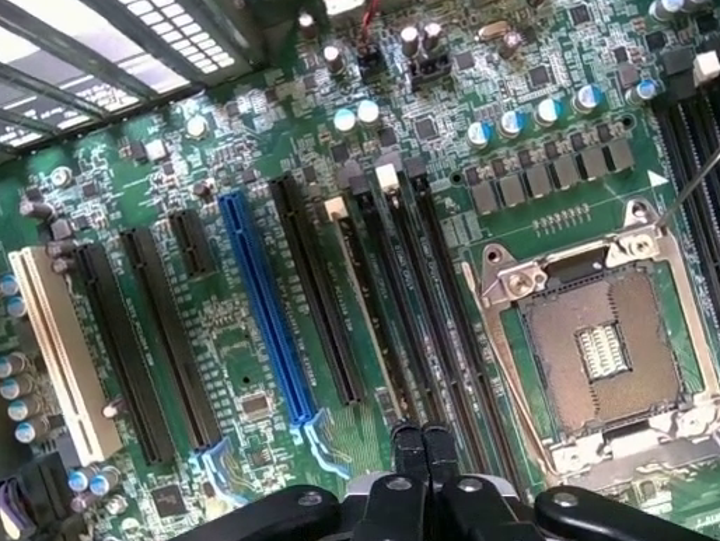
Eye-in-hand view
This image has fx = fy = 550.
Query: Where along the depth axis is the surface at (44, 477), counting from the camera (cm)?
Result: It's about 21.5 centimeters away.
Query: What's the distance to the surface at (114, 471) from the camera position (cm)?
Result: Looks like 22.5 centimeters.
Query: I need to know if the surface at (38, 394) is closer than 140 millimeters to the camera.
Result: No
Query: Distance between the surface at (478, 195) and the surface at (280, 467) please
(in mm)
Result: ~131 millimeters
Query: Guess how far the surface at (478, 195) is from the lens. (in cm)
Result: Roughly 20.2 centimeters from the viewpoint.
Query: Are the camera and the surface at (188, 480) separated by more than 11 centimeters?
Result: Yes
